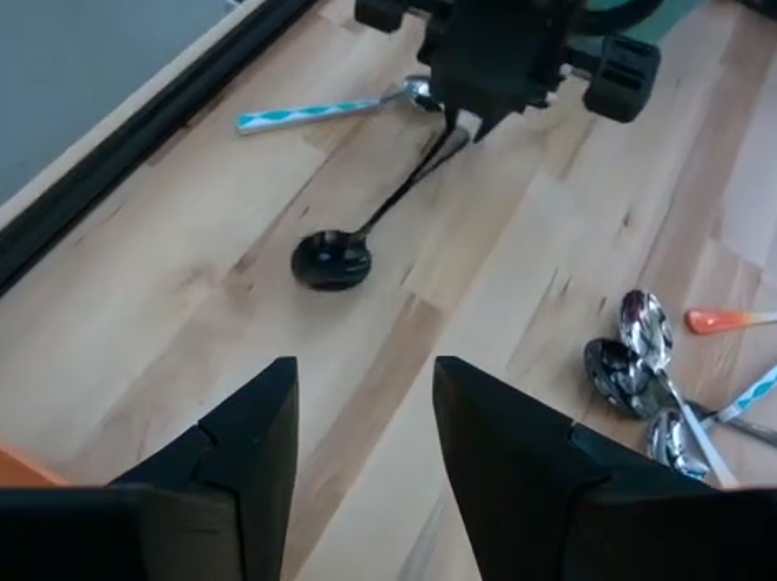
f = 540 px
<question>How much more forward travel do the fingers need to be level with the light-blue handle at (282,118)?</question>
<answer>30.7 centimetres forward.</answer>
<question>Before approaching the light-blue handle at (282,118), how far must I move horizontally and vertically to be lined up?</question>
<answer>Correction is 3.7 centimetres left and 3.9 centimetres up.</answer>
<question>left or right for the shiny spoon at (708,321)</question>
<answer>Right, no doubt.</answer>
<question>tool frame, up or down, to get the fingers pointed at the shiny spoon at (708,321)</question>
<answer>You'd move down.</answer>
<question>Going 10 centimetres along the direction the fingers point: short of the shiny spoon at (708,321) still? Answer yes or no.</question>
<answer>yes</answer>
